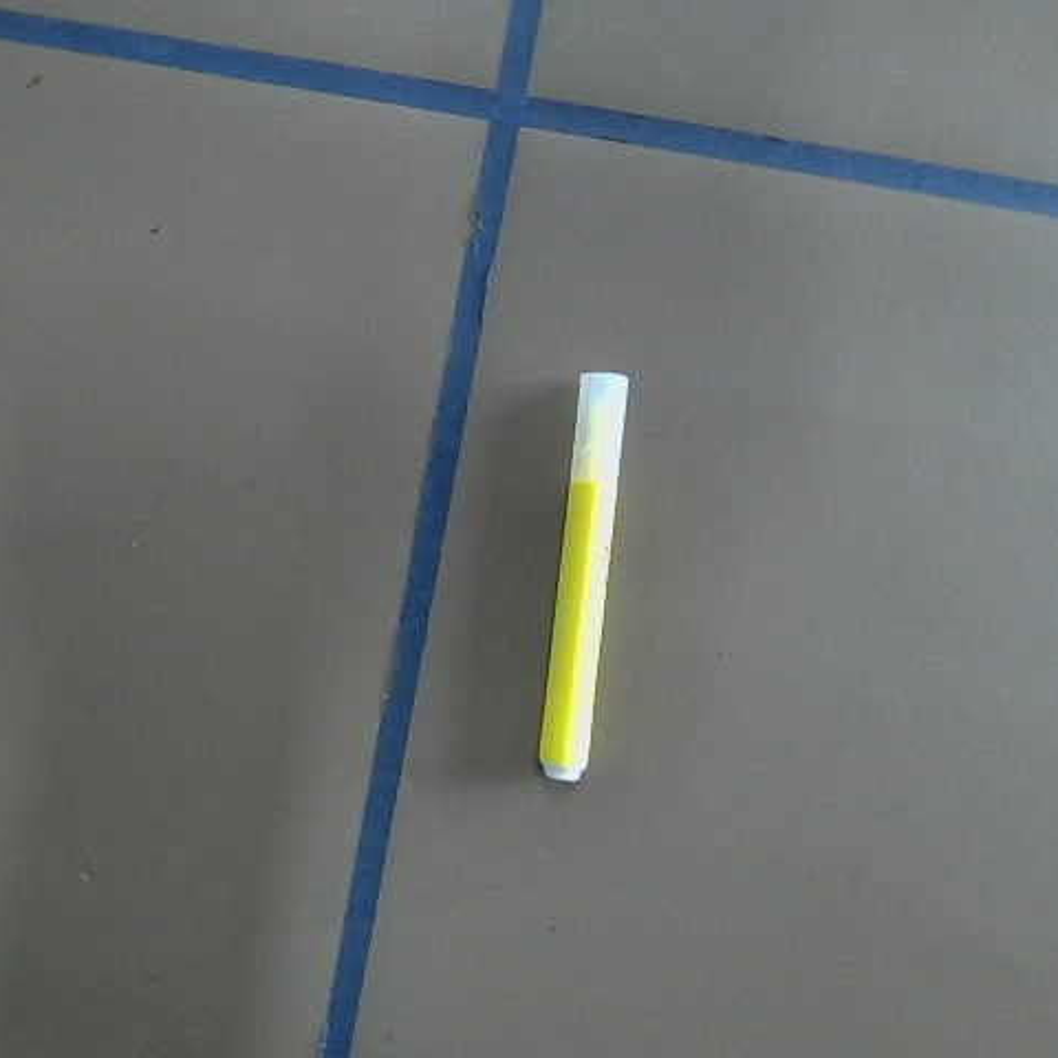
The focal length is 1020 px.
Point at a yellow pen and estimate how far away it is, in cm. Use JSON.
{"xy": [578, 618], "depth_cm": 32.8}
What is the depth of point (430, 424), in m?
0.34
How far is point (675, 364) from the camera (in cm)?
33.9
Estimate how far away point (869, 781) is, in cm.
33.8
